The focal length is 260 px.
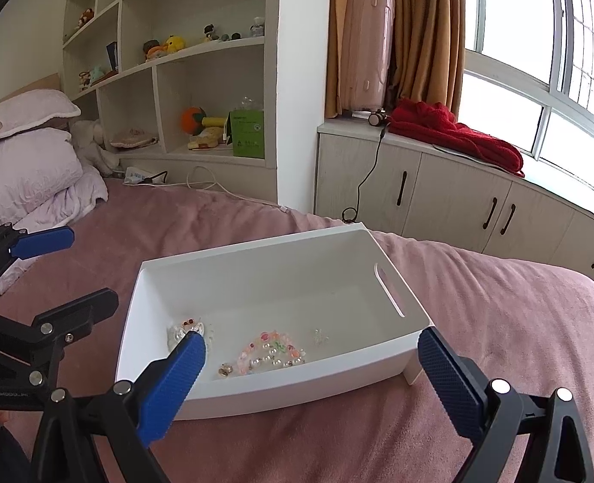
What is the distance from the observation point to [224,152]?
0.655 m

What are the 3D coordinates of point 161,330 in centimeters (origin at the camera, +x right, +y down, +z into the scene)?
(-18.0, 11.4, 30.1)

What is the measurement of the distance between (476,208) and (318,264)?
757mm

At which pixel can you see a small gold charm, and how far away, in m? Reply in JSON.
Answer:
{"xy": [226, 369], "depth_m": 0.276}

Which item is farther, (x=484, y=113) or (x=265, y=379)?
(x=484, y=113)

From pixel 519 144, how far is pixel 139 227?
1.755m

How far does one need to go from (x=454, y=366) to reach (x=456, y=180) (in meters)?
0.870

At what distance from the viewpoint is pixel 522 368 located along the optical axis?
0.725 feet

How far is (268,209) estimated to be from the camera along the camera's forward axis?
1.769 ft

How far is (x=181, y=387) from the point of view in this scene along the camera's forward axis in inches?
3.20

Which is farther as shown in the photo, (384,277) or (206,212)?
(206,212)

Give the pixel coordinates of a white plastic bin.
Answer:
(296, 390)

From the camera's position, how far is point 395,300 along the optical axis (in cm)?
29.8

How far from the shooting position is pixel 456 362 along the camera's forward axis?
7.0 centimetres

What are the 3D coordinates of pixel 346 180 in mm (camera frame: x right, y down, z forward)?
(173, -218, 908)

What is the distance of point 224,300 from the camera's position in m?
0.336

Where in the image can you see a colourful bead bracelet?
(272, 351)

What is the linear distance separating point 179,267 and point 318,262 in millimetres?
173

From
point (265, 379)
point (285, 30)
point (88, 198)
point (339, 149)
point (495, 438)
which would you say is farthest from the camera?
point (339, 149)

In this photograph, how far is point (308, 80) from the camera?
25.23 inches
